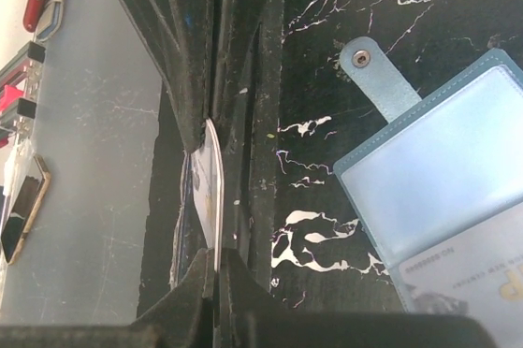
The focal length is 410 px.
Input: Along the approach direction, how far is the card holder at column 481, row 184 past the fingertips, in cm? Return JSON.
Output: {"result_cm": 4.8}
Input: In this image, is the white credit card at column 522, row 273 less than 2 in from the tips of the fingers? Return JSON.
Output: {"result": false}
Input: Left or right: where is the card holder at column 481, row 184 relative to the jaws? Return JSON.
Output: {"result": "right"}
